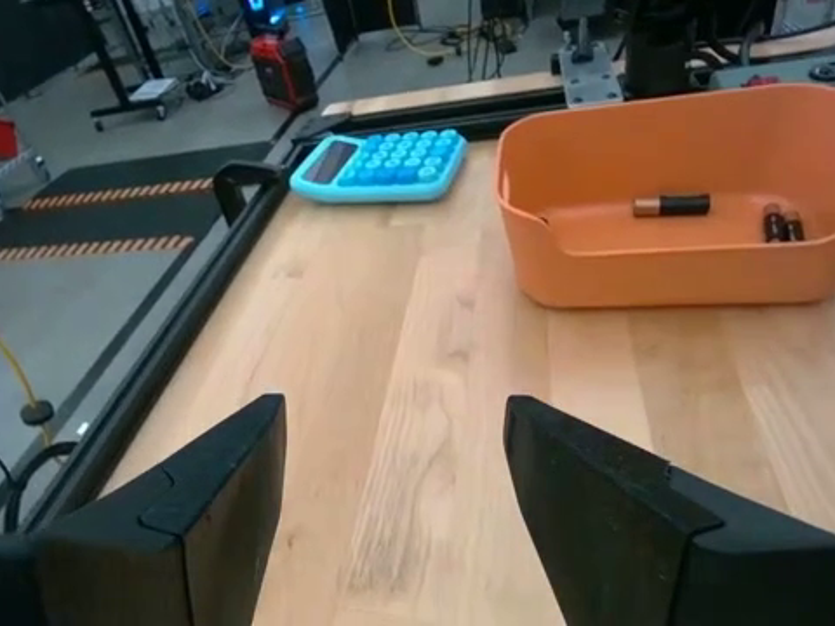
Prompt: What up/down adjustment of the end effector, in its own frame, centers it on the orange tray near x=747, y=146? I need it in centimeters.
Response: 3.6 cm up.

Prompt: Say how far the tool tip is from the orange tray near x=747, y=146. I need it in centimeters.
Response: 39.5 cm.

